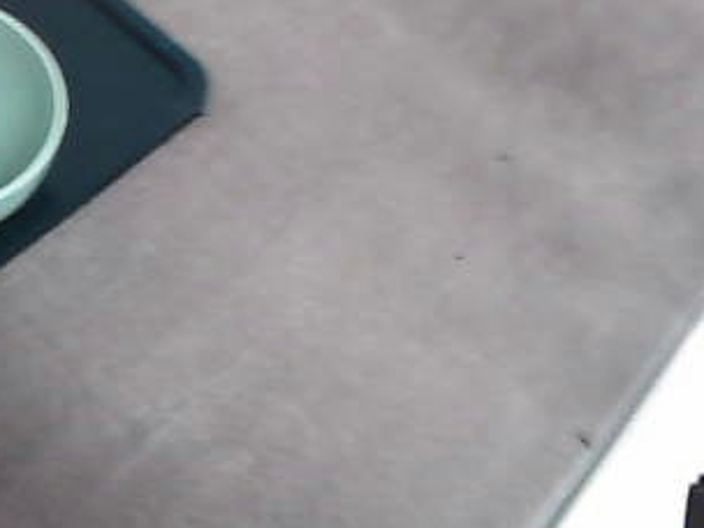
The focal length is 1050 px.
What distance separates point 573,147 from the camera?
Looks like 0.600 m.

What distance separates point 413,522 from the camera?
Looks like 0.461 m.

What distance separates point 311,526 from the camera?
Looks like 0.447 m.

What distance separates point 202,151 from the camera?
Looks like 0.533 m.

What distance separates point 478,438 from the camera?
Looks like 0.489 m.

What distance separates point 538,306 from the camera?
Looks like 0.537 m.

